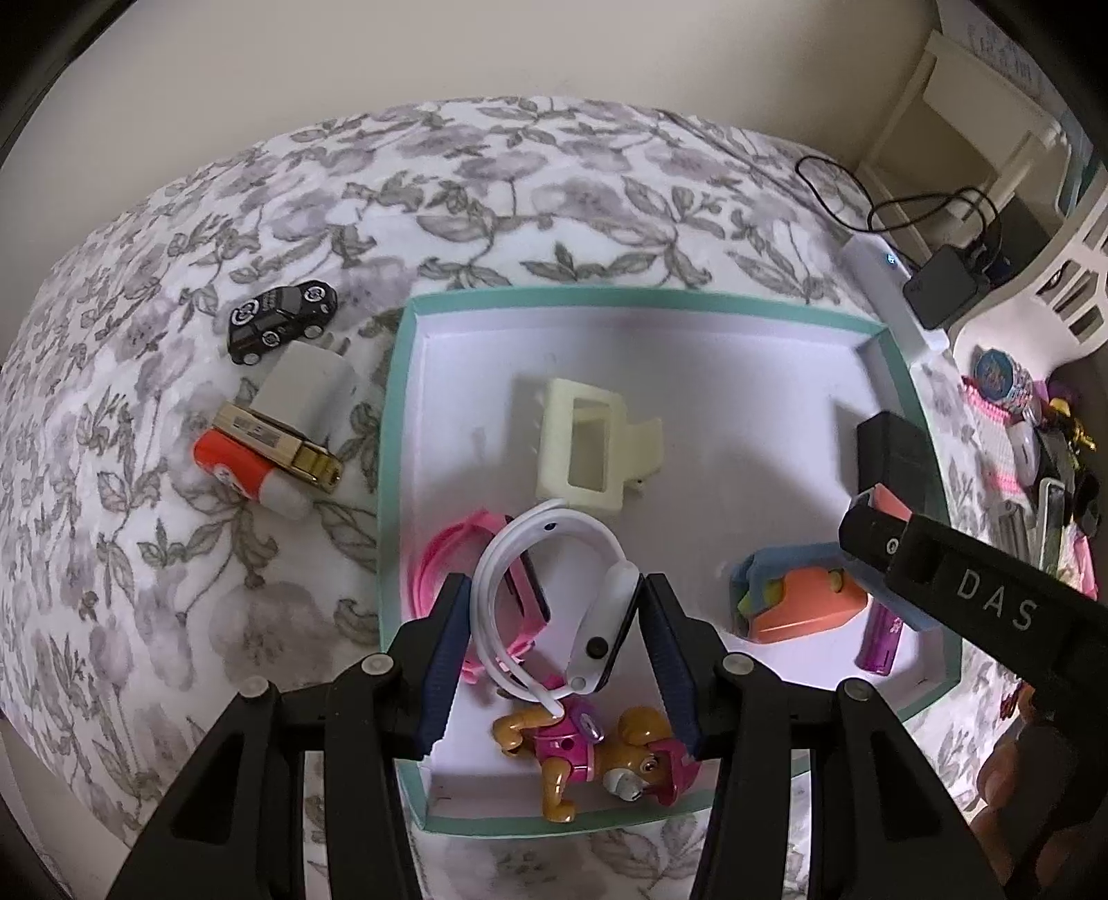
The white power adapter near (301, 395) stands 2.5 cm high.
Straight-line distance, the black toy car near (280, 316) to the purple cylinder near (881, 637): 36.6 cm.
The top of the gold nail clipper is 1.9 cm above the table.
